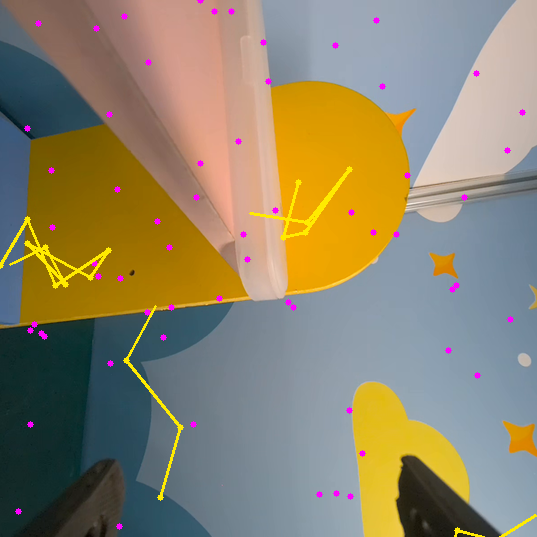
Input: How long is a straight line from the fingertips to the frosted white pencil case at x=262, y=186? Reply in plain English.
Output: Looks like 11.5 centimetres.
